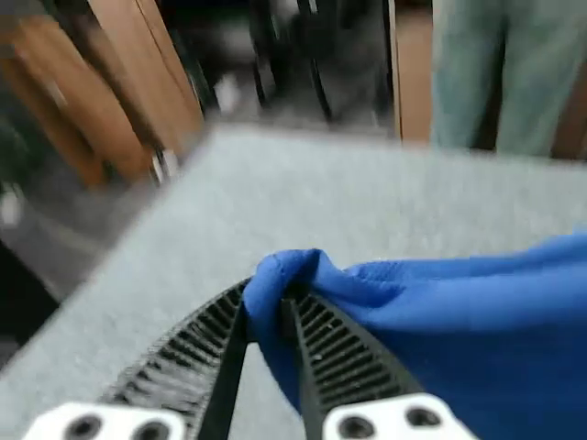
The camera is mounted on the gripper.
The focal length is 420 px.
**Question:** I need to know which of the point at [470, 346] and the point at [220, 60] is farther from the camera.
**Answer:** The farther one is the point at [220, 60].

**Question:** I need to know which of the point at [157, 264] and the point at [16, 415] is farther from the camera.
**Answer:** The farther one is the point at [157, 264].

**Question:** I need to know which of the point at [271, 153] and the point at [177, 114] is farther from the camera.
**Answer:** The farther one is the point at [177, 114].

